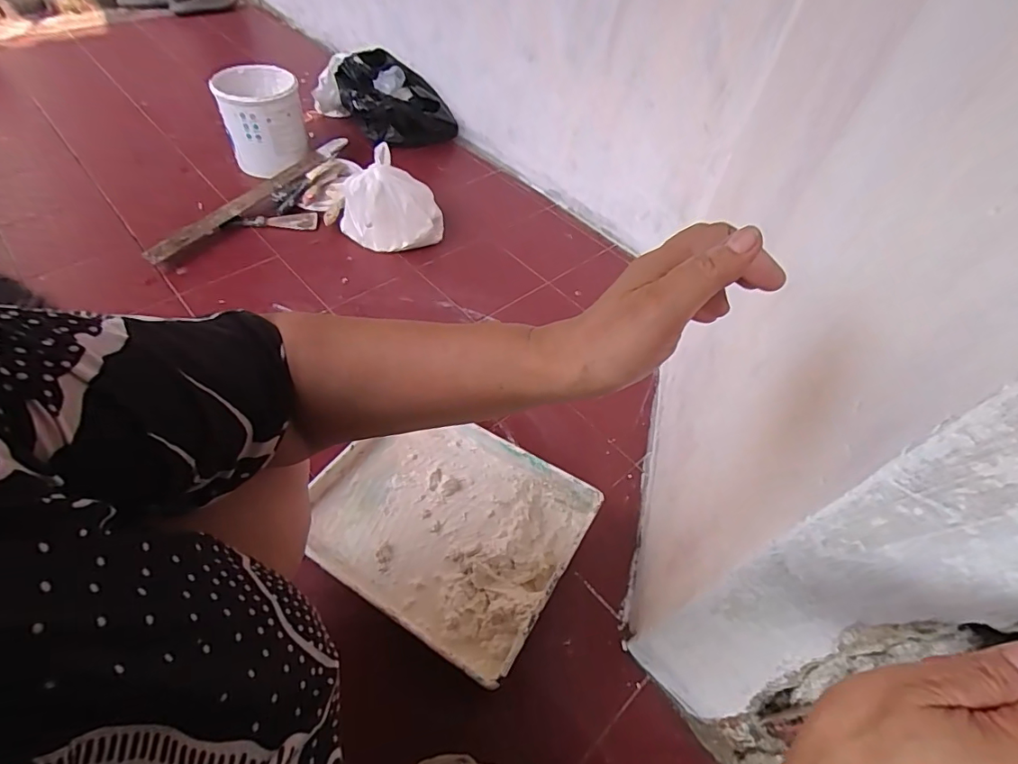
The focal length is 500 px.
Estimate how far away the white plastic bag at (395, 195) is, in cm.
107.7
